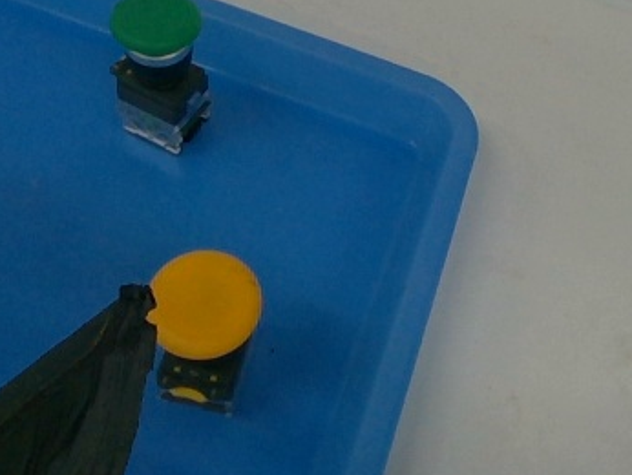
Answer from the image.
<question>gripper axis vs the yellow button seen at x=205, y=302: inside 50 millimeters? Reply YES or NO.</question>
<answer>NO.</answer>
<question>Along the approach direction, how far must the gripper still advance to reach the yellow button seen at x=205, y=302? No need to be exact.</question>
<answer>Approx. 106 millimeters.</answer>
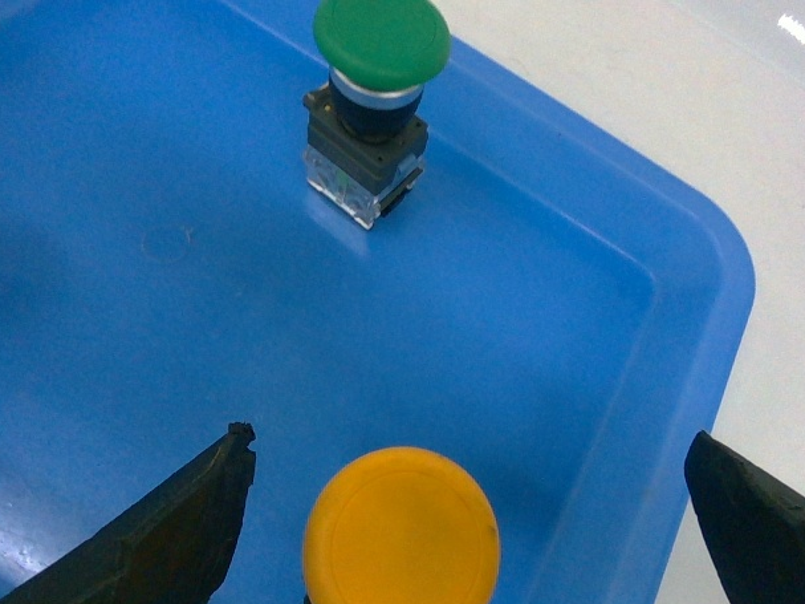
<question>gripper axis vs the green cap seen at x=382, y=35: inside 33 millimeters? Reply YES or NO.</question>
<answer>NO.</answer>
<question>Along the approach direction, how far must the gripper still advance to reach the green cap seen at x=382, y=35? No need to be exact.</question>
<answer>Approx. 87 millimeters.</answer>
